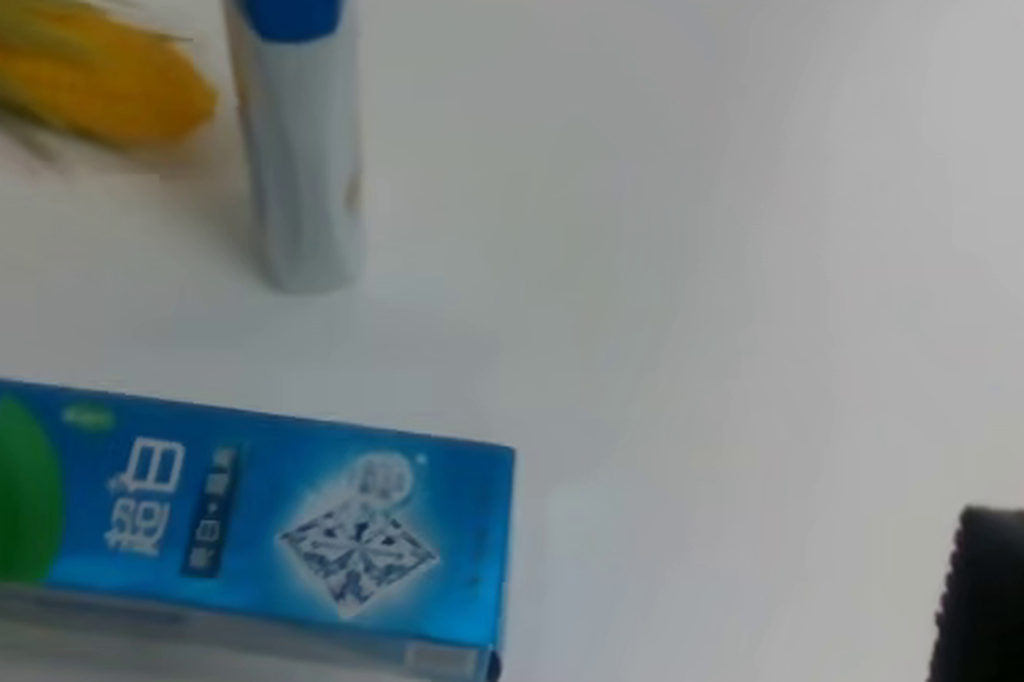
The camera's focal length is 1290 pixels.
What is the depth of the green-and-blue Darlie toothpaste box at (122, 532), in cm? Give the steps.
True span ≈ 6.2 cm
Edges: (110, 627), (141, 398)
Apparent span = sqrt((141 - 110)^2 + (627 - 398)^2) = 231 px
Depth = focal length * true span / apparent span = 1290 * 6.2 / 231 = 34.6 cm
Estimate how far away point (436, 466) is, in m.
0.358
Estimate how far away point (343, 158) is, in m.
0.363
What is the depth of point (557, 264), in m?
0.443
